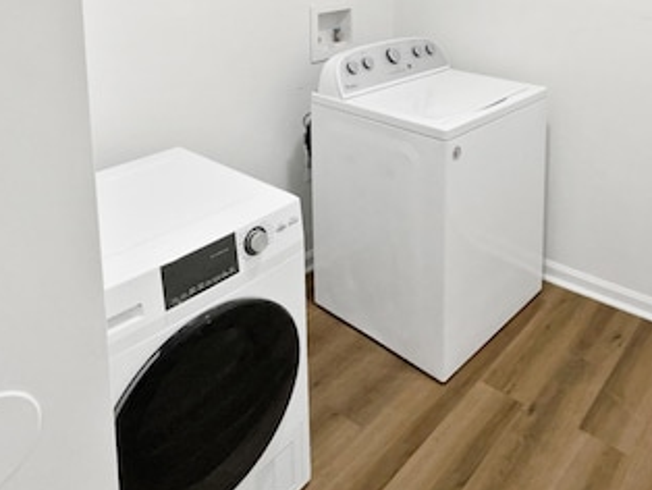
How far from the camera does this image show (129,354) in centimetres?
125

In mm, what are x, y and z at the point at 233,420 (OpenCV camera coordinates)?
(-183, 362, 1480)

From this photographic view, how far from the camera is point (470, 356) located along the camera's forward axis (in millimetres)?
2233

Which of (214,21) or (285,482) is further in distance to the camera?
(214,21)

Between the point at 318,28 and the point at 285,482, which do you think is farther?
the point at 318,28

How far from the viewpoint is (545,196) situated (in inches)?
101

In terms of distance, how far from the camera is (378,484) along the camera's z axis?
5.75 feet

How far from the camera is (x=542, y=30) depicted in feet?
7.89

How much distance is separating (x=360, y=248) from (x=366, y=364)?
0.37 meters

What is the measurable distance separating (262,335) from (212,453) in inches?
10.0

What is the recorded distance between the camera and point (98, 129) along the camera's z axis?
2025mm

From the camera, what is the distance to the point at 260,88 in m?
2.43

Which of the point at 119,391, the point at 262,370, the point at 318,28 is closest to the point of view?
the point at 119,391

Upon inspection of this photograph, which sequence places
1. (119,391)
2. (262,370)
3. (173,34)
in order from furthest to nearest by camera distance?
(173,34) → (262,370) → (119,391)

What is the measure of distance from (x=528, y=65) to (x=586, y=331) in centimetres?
97

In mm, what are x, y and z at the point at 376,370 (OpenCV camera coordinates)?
(167, 397, 2212)

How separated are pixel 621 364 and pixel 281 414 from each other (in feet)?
3.85

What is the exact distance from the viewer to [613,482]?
1688 mm

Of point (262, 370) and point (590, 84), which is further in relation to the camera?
point (590, 84)

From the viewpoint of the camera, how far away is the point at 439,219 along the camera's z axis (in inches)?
78.1

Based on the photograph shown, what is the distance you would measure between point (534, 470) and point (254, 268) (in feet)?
3.01

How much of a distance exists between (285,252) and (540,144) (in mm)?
1244

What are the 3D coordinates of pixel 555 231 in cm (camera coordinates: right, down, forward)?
(88, -5, 260)
